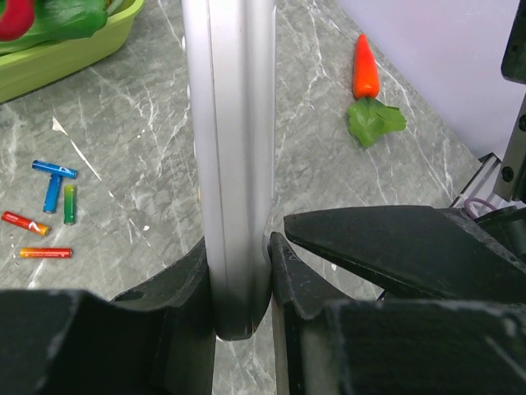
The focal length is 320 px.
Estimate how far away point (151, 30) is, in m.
0.477
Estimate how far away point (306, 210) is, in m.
0.450
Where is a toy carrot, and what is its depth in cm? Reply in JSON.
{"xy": [373, 119], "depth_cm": 52.7}
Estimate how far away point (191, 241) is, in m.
0.379
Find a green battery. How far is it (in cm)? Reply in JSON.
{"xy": [70, 189], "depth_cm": 34.6}
